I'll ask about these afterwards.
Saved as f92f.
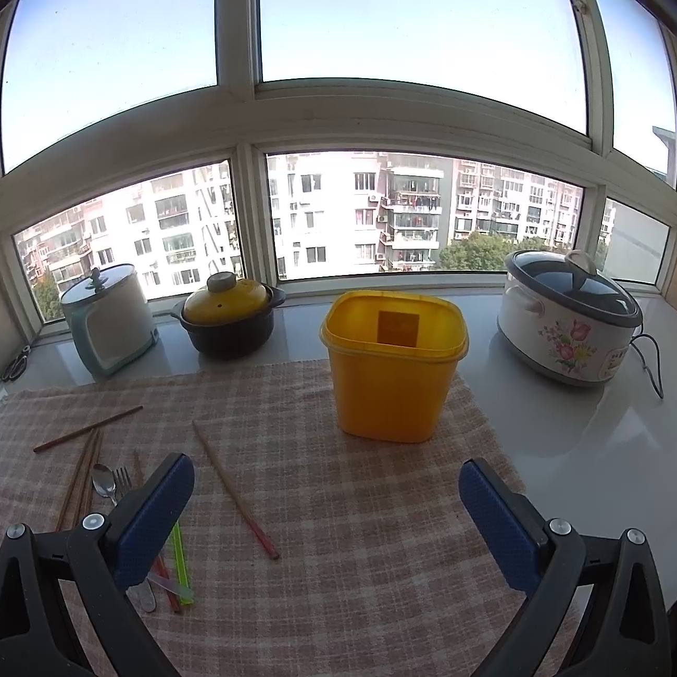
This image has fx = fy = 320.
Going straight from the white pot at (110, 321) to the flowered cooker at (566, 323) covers 27.8 inches.
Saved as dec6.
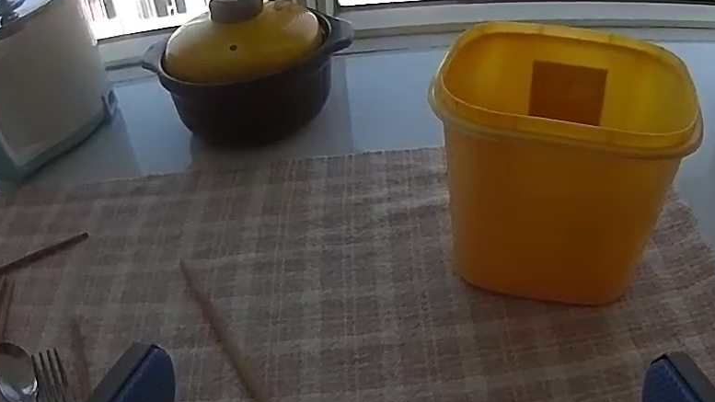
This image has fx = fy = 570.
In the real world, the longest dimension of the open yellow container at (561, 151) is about 6.8 inches.
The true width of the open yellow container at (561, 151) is 4.8 inches.
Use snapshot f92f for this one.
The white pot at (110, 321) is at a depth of 17.8 inches.
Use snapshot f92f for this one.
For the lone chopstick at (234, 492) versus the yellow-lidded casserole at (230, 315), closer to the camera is the lone chopstick.
